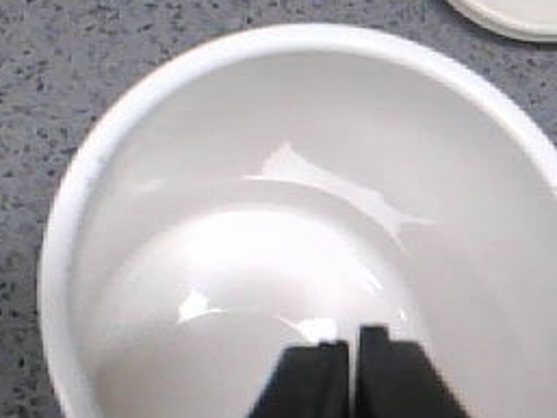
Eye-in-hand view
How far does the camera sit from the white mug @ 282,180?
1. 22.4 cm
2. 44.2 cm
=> 1.
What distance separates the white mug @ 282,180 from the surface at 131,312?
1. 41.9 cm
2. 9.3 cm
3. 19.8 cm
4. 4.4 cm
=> 4.
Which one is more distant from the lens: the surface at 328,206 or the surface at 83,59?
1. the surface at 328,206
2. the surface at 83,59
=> 2.
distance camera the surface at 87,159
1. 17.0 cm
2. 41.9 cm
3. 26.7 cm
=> 1.
